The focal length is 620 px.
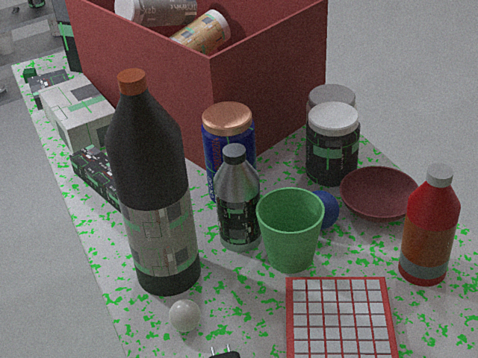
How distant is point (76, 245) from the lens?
1.868 meters

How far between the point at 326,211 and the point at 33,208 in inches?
54.52

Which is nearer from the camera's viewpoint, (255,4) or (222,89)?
(222,89)

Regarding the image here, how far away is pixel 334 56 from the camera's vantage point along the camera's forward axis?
8.714ft

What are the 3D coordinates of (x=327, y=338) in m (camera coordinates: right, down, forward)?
(0.105, 0.190, 0.741)

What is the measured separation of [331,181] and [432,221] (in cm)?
24.3

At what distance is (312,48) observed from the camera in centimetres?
102.8

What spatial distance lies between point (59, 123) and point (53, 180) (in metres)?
1.090

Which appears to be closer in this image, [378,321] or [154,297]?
[378,321]

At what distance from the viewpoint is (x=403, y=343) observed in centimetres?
74.8

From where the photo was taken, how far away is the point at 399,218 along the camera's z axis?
0.878 m

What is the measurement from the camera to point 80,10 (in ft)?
3.518

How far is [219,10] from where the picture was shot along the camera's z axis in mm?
1209

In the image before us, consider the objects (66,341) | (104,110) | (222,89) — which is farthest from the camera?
(66,341)

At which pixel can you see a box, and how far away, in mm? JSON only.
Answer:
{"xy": [77, 112], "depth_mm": 1078}

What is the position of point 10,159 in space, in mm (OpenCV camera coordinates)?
(-817, -68, 2220)

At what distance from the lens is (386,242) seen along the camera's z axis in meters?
0.878

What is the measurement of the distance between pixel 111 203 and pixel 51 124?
0.275 meters
